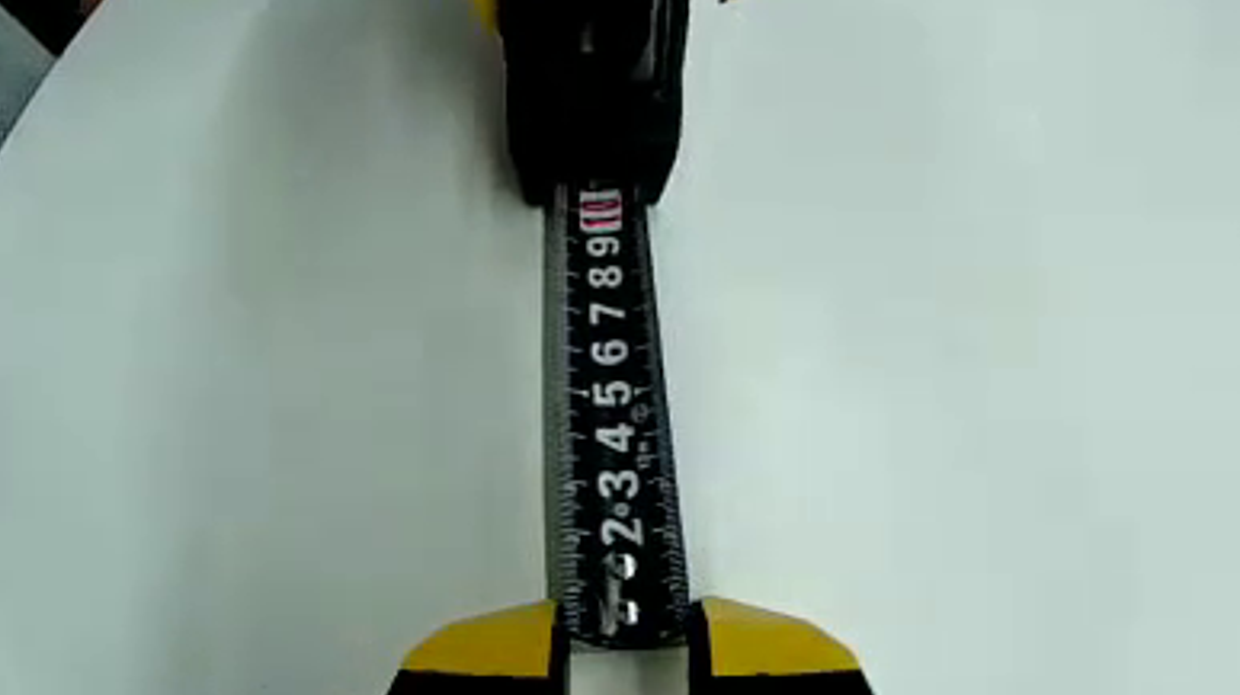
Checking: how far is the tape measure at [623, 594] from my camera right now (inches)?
I'd say 4.7 inches.
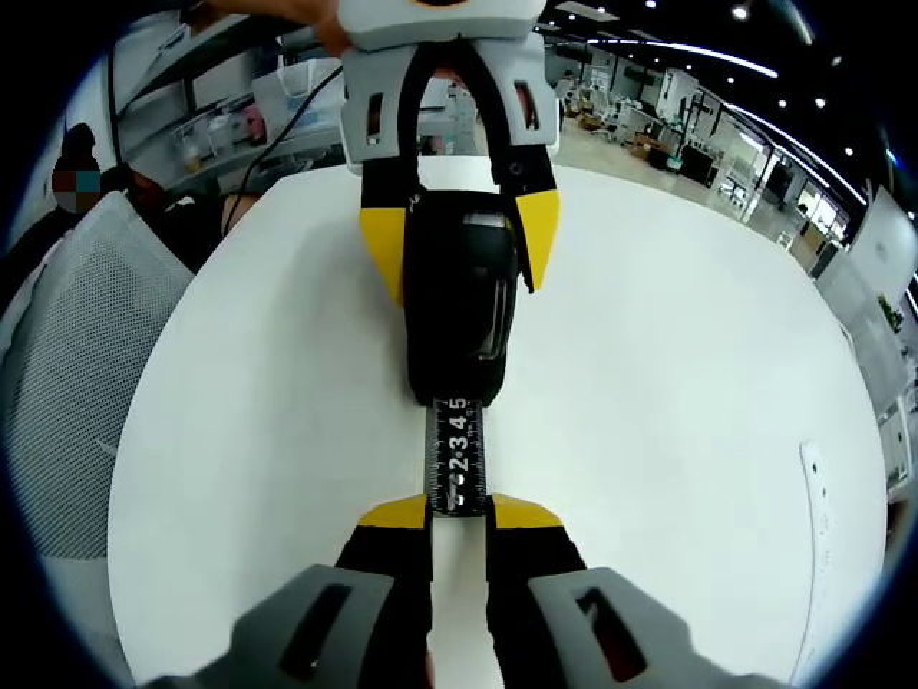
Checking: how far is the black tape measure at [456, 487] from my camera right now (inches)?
I'd say 4.7 inches.
